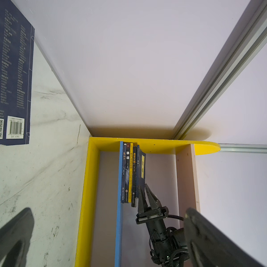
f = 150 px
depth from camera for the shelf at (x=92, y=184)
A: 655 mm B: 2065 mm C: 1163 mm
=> A: 655 mm
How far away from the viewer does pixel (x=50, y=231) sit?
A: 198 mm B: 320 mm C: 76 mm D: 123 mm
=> B: 320 mm
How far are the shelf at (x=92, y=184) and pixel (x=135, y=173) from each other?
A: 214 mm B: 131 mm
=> A: 214 mm
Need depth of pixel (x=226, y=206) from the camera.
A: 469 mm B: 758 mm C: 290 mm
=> B: 758 mm
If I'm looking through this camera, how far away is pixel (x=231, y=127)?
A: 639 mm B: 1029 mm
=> A: 639 mm
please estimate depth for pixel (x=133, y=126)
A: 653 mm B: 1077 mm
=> A: 653 mm
